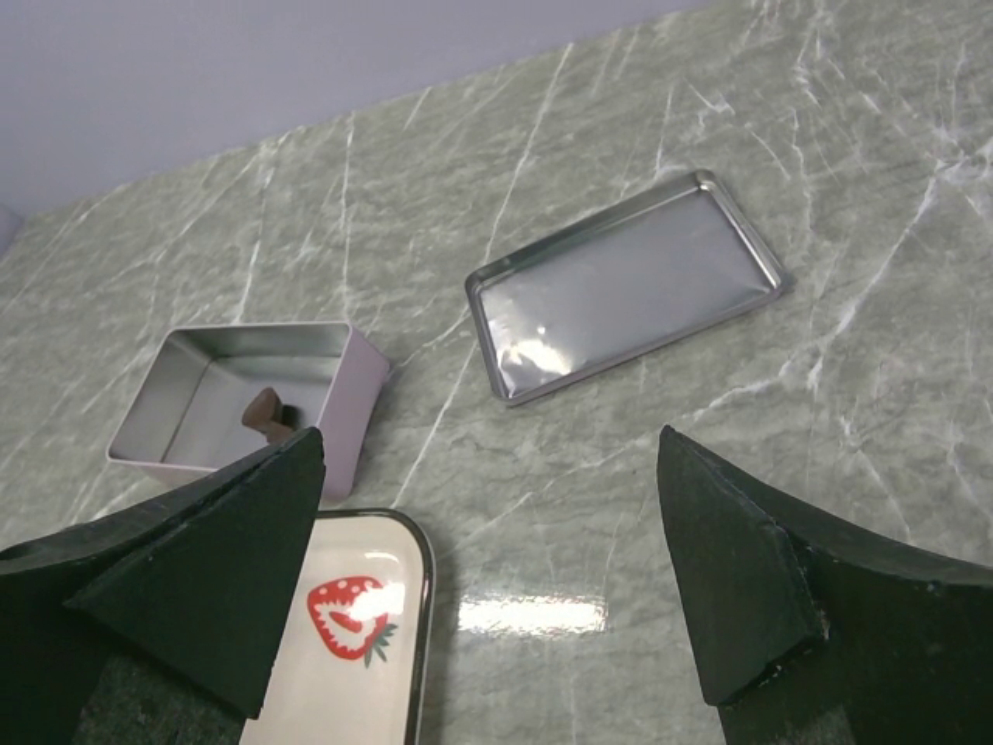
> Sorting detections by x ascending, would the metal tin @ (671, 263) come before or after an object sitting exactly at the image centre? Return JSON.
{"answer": "after"}
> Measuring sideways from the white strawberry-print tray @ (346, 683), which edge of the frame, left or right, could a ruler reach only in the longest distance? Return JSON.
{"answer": "right"}
